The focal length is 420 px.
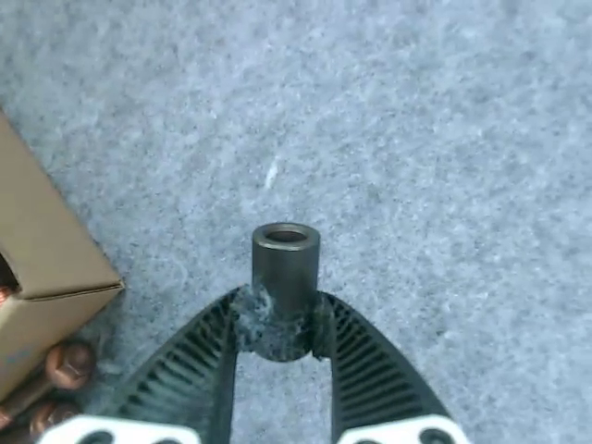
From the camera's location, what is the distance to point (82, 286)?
0.157m

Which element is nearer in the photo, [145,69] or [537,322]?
[537,322]

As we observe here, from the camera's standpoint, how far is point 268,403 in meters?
0.164

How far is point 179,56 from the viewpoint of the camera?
0.585 ft

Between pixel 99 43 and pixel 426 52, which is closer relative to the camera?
pixel 426 52

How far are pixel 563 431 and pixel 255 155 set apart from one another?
0.489 ft

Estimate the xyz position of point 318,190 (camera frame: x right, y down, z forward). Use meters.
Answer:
(0.005, -0.013, 0.163)

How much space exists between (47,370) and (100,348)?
0.021 m

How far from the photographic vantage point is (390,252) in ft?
0.513

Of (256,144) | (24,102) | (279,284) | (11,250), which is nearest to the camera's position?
(279,284)

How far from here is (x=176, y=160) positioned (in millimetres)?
177

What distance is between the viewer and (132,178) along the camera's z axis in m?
0.181

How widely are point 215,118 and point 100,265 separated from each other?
0.078 meters

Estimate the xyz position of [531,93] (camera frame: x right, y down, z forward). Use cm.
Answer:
(8.0, -4.6, 14.9)

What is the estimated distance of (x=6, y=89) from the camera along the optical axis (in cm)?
19.8

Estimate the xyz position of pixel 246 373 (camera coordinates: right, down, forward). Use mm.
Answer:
(-24, 60, 166)

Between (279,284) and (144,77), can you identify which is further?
(144,77)

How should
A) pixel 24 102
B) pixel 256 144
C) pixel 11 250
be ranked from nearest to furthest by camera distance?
pixel 11 250, pixel 256 144, pixel 24 102

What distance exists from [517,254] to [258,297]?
3.72 inches

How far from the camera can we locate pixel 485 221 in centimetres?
15.0

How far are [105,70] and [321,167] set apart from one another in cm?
10.8

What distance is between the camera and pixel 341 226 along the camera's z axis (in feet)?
0.527

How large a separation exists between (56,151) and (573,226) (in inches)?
8.38
